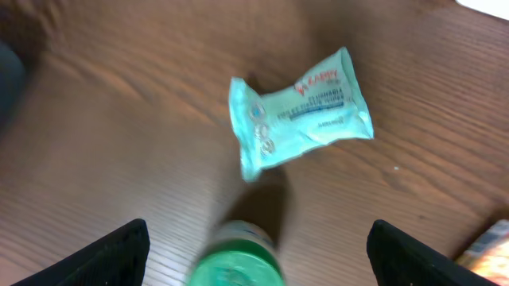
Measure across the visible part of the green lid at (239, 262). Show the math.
Actual size: about 4.7 cm
Edge pixels: (199, 262), (277, 262)
Apparent size = 277 - 199 = 78 px
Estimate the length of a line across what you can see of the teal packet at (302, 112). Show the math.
Actual size: about 11.7 cm
Edge pixels: (234, 131), (362, 96)
Apparent size = sqrt((362 - 234)^2 + (131 - 96)^2) = 133 px
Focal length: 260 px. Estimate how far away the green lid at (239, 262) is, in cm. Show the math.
Depth = focal length * actual size / apparent size = 260 * 4.7 / 78 = 15.7 cm
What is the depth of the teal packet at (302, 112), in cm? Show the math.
Depth = focal length * actual size / apparent size = 260 * 11.7 / 133 = 22.9 cm
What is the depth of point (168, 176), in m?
0.239
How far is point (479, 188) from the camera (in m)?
0.248
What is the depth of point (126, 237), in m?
0.080
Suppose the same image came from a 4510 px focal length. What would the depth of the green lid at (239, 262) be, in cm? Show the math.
Depth = focal length * actual size / apparent size = 4510 * 4.7 / 78 = 271.8 cm
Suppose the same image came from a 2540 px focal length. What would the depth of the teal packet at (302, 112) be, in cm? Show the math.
Depth = focal length * actual size / apparent size = 2540 * 11.7 / 133 = 223.4 cm
